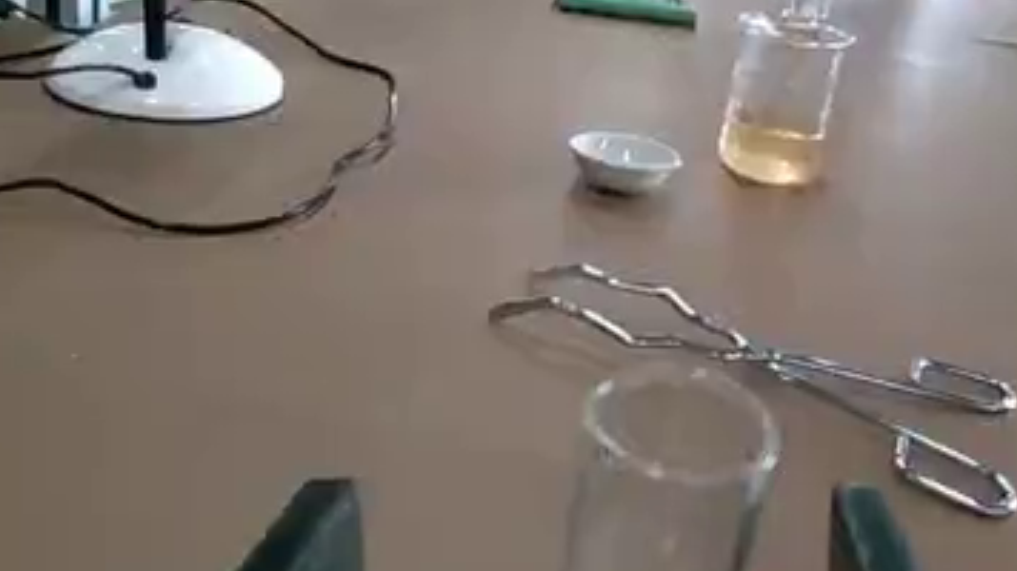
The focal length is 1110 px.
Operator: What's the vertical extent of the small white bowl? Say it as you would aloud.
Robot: two centimetres
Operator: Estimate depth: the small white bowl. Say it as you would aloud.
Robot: sixty-four centimetres
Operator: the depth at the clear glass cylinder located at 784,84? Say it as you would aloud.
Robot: seventy-one centimetres
